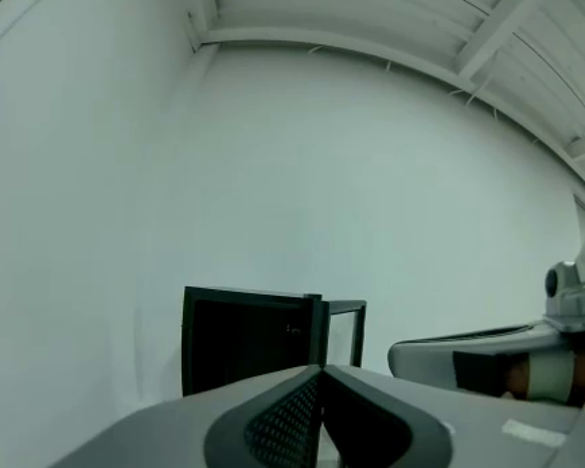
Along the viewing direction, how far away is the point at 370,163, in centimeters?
110.4 cm
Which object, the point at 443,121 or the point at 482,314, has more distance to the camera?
the point at 443,121
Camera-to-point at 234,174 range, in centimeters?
109.1 cm
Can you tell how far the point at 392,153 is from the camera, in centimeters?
112.4 cm
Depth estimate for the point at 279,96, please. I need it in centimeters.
123.6 cm
